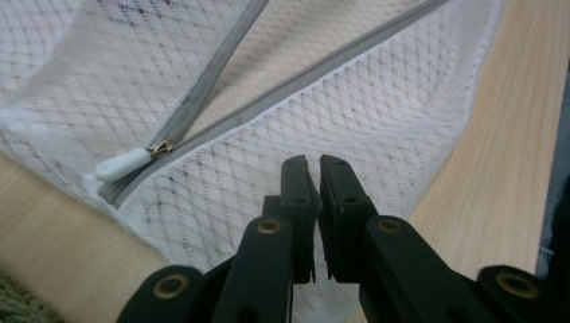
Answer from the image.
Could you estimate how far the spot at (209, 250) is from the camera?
9.8 centimetres
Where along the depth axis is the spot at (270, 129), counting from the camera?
13.0 centimetres
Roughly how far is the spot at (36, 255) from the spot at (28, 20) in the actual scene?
12.5 centimetres
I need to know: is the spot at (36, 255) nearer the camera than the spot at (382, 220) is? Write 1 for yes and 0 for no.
0
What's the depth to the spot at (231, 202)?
10.6 centimetres
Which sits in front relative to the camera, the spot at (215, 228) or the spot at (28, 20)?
the spot at (215, 228)
